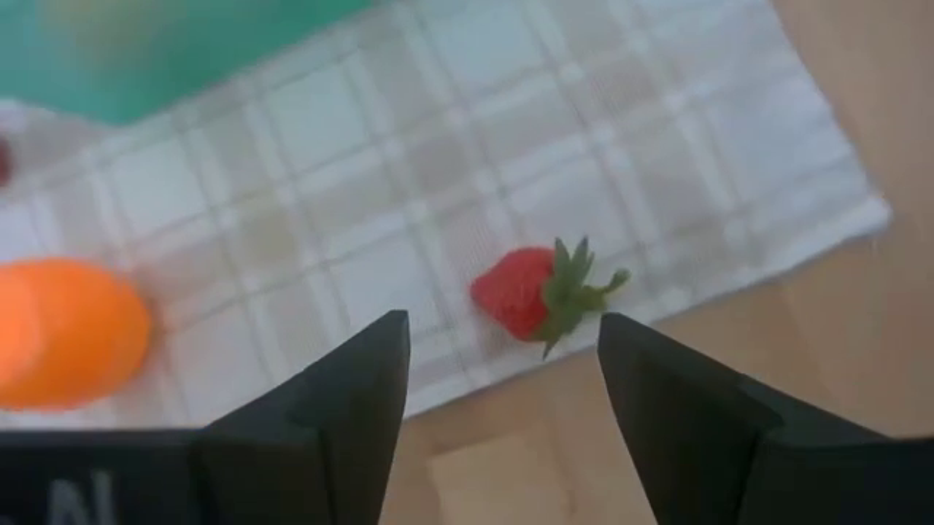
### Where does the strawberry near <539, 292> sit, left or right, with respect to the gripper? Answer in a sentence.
Relative to the gripper, the strawberry near <539, 292> is on the right.

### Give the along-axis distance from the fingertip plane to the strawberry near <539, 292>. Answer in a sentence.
Moving straight along its axis, the tool tip reaches the level of the strawberry near <539, 292> after 46 mm.

